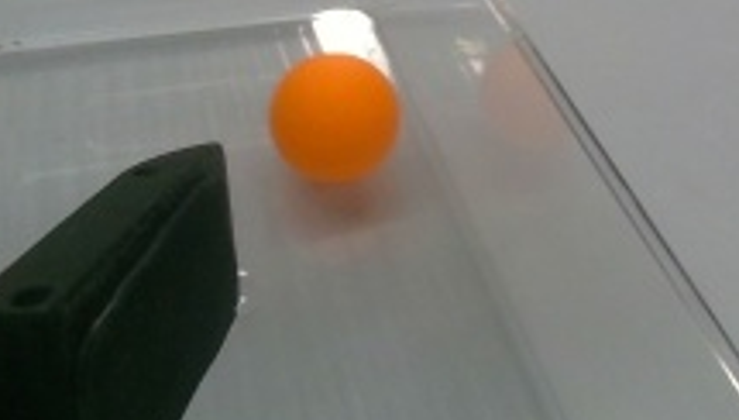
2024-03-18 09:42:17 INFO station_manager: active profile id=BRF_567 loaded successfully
**I'd like to know the distance between the spot at (256, 163) and the orange ball located at (331, 118). I need it in inches.**
That's roughly 1.8 inches.

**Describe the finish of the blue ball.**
The ball is orange rather than blue, and it looks smooth and matte.

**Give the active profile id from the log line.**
BRF_567

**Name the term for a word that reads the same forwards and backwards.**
Such a word is called a palindrome.

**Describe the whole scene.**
A transparent, straight-sided container rests on a pale grey surface and holds a single ball. The ball is mirrored faintly in the container's side and base, and a dark gripper finger is at the lower left.

**Find the depth of the orange ball located at (331, 118). I need it in inches.**
8.8 inches.

**hey which is further back, the spot at (232, 173) or the spot at (537, 32)**
I'd go with the spot at (537, 32).

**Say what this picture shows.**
A plain round ball sits in a clear plastic container, with a dark gripper finger reaching in from the left.

